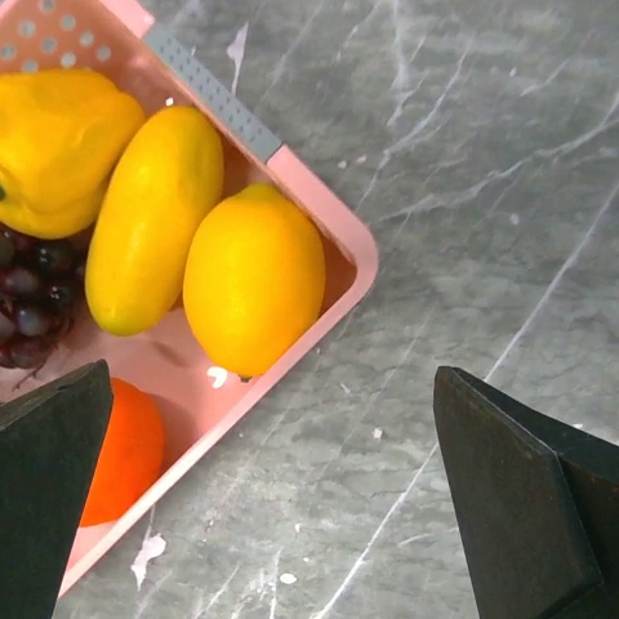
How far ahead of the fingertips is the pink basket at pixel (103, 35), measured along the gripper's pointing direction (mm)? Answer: 216 mm
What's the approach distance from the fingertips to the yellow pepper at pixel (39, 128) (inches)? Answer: 5 in
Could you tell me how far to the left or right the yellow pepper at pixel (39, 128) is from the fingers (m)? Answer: 0.11 m to the left
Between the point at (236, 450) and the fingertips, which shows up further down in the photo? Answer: the point at (236, 450)
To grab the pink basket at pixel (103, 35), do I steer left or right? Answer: left
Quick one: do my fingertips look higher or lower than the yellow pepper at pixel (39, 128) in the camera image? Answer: lower
